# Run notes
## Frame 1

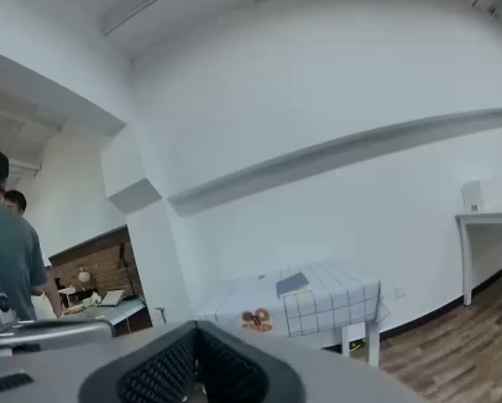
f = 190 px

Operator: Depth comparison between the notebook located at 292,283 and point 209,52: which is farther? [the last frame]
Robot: Point 209,52
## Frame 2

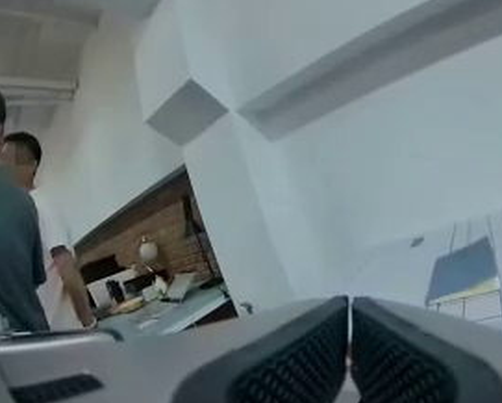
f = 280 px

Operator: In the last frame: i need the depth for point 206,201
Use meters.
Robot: Approximately 1.38 meters
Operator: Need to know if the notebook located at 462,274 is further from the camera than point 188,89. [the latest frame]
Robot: Nope
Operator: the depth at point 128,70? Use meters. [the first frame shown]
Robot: Approximately 1.44 meters
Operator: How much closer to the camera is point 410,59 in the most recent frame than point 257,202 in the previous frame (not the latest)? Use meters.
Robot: 0.58 meters
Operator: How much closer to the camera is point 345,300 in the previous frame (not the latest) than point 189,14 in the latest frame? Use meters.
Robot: 0.45 meters
